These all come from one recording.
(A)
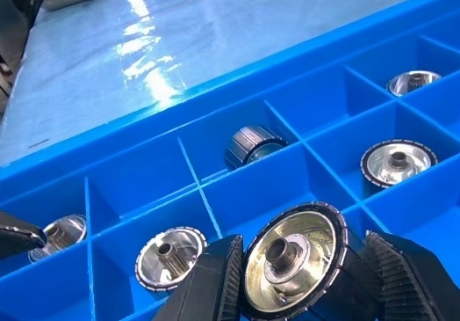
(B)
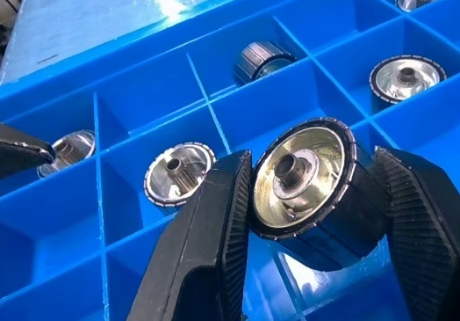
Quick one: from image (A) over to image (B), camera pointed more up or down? down
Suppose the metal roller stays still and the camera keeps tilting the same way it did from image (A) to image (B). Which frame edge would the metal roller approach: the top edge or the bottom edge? the top edge
